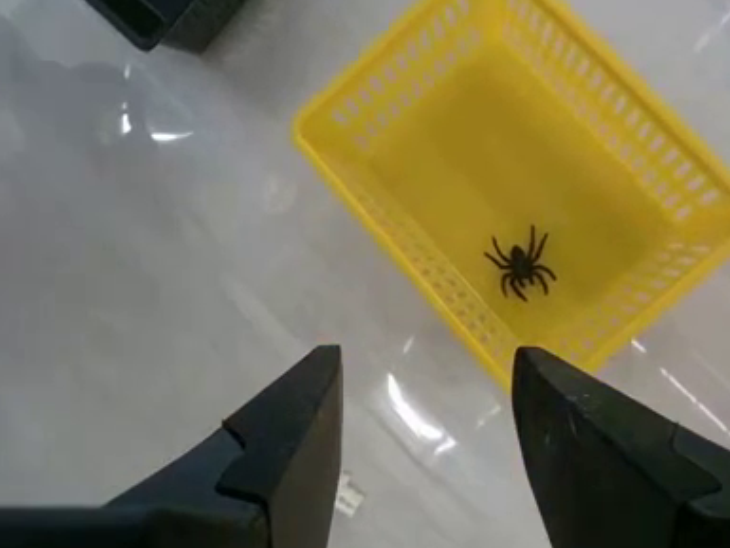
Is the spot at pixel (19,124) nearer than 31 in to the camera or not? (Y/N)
Y
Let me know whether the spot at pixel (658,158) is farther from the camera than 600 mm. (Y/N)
N
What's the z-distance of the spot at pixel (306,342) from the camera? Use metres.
0.311 m
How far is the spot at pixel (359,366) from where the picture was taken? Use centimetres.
30.4 cm
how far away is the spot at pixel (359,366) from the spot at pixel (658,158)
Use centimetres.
16.2 cm
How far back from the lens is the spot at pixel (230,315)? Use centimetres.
32.1 cm
